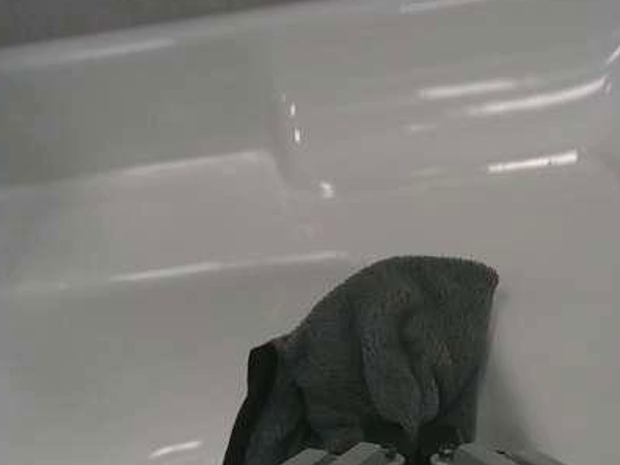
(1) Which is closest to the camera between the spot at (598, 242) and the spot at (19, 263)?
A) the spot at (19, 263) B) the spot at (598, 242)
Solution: B
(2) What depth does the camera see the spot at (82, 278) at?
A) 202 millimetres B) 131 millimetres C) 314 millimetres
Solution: C
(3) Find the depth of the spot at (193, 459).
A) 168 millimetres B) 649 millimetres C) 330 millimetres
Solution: C
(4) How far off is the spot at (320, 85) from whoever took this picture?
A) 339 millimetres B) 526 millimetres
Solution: A
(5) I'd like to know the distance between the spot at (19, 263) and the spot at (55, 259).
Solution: 17 millimetres
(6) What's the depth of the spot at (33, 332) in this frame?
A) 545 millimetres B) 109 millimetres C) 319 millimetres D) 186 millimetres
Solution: C
